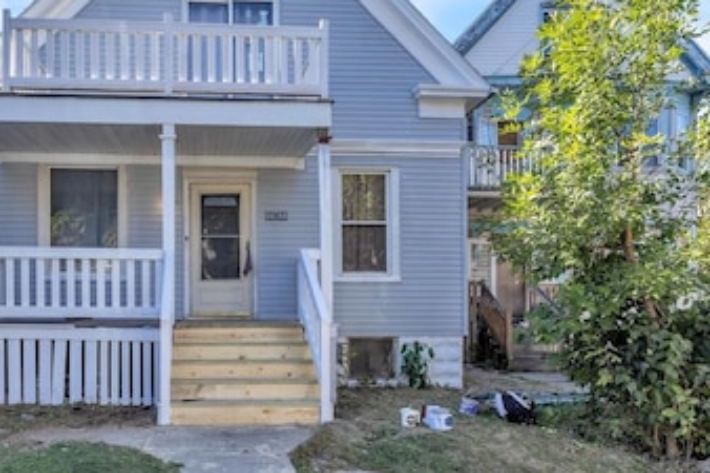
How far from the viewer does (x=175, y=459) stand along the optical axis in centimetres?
450

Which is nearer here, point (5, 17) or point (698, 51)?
point (5, 17)

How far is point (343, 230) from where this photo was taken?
9815 mm

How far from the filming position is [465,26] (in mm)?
15928

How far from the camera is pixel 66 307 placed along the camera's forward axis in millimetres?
6578

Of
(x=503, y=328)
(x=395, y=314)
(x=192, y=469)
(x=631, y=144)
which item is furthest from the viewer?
(x=503, y=328)

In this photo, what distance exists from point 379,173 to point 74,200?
4.49 metres

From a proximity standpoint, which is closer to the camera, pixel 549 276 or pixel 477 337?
pixel 549 276

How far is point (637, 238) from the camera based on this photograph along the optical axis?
6.71 metres

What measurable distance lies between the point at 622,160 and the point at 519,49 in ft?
31.3

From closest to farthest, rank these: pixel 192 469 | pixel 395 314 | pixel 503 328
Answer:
pixel 192 469
pixel 395 314
pixel 503 328

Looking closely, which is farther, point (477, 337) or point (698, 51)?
point (698, 51)

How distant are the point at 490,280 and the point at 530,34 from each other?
5404 mm

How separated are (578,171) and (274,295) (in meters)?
4.46

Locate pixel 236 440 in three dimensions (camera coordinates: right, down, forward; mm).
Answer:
(-1022, 1756, 5271)

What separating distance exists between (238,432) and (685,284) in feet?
13.7

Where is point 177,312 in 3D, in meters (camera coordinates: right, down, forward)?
(-2.49, 1.05, 8.62)

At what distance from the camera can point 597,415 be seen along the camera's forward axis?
269 inches

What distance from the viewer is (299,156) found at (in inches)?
361

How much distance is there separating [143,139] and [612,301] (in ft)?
17.9

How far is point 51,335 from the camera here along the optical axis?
650 cm

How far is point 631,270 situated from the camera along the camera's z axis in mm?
6301

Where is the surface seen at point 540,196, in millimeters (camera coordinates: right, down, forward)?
(1699, -341, 6598)
